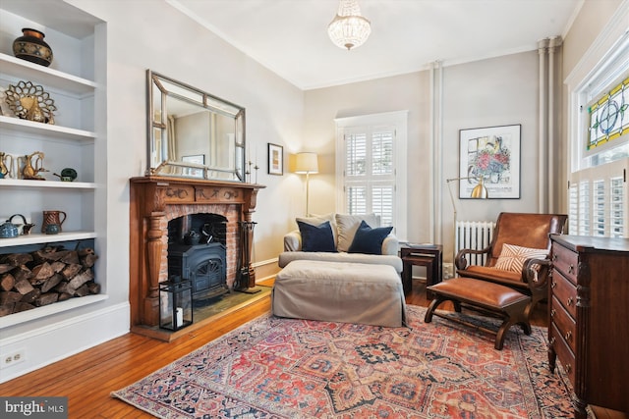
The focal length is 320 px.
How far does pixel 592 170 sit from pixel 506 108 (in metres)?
1.61

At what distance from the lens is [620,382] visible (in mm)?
1396

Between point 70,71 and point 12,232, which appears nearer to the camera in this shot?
point 12,232

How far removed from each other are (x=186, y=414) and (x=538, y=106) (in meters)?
4.66

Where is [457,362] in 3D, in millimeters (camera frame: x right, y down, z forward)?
(967, 1036, 2146)

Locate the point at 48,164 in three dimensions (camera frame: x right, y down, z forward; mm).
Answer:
(-2090, -355, 2496)

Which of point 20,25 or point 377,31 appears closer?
point 20,25

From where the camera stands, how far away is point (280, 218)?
472cm

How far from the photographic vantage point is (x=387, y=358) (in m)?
2.21

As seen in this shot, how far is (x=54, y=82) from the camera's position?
2.41 meters

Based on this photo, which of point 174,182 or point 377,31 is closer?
point 174,182

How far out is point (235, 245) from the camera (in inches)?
150

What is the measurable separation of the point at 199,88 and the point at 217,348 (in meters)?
2.54

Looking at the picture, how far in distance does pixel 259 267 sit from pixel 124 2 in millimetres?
3140

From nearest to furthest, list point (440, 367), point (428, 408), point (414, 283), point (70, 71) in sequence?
point (428, 408) < point (440, 367) < point (70, 71) < point (414, 283)

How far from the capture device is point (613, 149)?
246 cm

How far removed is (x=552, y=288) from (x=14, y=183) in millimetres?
3499

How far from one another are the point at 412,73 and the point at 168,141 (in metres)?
3.42

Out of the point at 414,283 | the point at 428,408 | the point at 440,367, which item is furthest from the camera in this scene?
the point at 414,283

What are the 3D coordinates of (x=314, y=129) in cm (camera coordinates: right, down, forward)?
(-1, -132, 522)

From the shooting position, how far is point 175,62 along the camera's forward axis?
3066mm

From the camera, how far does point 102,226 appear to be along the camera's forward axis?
2.52m

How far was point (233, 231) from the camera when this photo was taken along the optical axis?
3771mm
